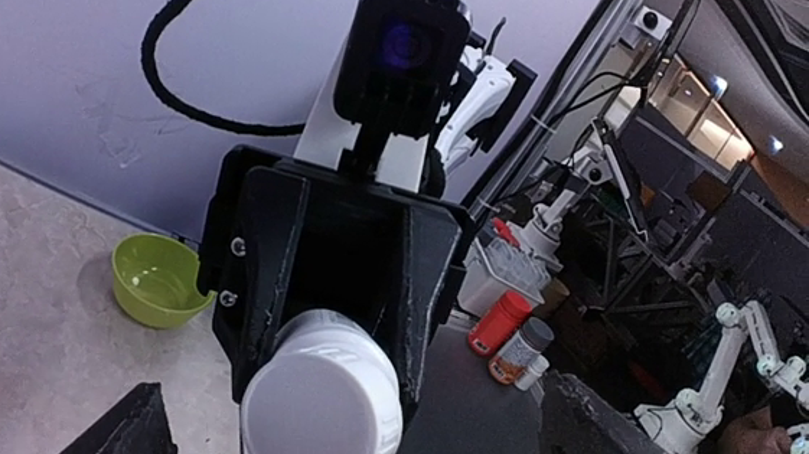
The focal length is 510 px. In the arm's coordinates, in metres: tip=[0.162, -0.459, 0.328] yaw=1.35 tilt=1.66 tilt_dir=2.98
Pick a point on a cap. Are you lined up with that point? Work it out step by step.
Cap: at (322, 401)
Spot straight below the gripper: (355, 409)
Offset right in the image ≈ -0.009 m
Offset up in the image ≈ -0.006 m
Image right, in the arm's axes = (cos(yaw), sin(yaw)) = (cos(1.35), sin(1.35)) = (0.219, 0.976)
Image up, in the arm's axes = (-sin(yaw), cos(yaw)) = (-0.976, 0.219)
Move = offset right × image right + offset up × image up = -0.009 × (0.219, 0.976) + (-0.006) × (-0.976, 0.219) = (0.004, -0.010) m
Goal = tip + move = (0.162, -0.459) + (0.004, -0.010) = (0.166, -0.469) m
Length of the move = √(0.004² + (-0.010)²) = 0.011 m
Lined up (within 0.02 m)? 0.011 < 0.02, so yes
